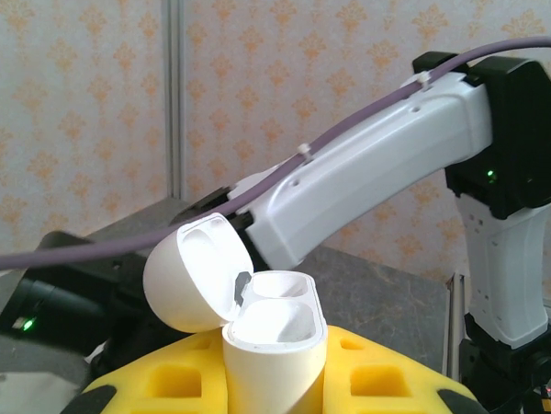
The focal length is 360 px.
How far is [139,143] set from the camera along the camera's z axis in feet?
2.81

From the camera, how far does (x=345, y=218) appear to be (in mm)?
244

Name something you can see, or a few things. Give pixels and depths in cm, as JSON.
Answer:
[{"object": "white charging case", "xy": [275, 361], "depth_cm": 6.3}, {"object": "lid", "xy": [187, 277], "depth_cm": 6.8}]

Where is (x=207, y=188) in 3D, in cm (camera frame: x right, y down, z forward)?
(-18.4, -5.0, 97.3)

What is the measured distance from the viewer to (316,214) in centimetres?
23.6

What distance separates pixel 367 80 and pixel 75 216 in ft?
2.17

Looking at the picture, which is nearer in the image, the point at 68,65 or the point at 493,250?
the point at 493,250

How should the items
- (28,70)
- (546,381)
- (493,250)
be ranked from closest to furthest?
(493,250)
(546,381)
(28,70)

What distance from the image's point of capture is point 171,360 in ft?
0.23

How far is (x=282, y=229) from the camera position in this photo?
0.23m

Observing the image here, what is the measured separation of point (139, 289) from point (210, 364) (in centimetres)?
17.9

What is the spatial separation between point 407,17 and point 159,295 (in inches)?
28.75

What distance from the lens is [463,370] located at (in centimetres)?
51.3

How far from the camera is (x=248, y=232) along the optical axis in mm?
222

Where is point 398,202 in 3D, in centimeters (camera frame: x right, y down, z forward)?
(25.9, -0.8, 76.6)

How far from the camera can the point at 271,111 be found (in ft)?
2.70

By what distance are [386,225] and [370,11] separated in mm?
426

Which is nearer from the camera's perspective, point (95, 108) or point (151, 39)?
point (95, 108)
